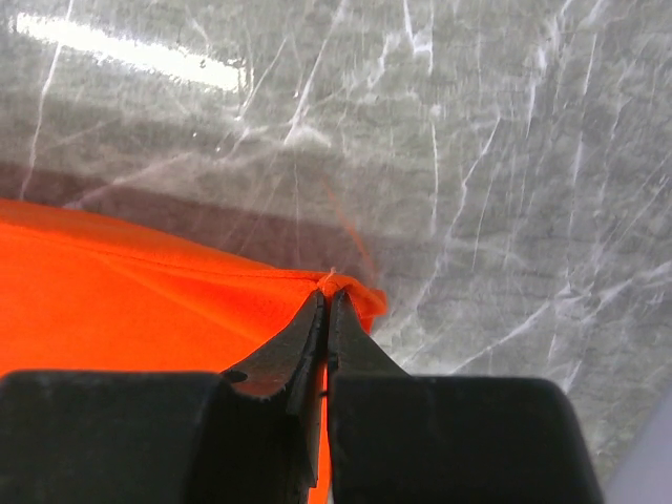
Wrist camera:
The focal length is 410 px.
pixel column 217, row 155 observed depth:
21.5 centimeters
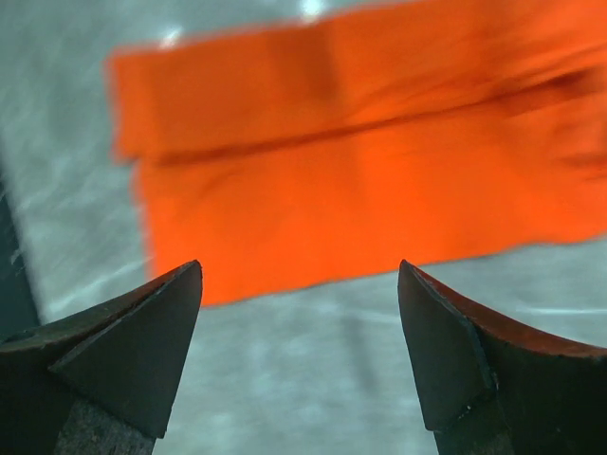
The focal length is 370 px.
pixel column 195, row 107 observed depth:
31.0 centimeters
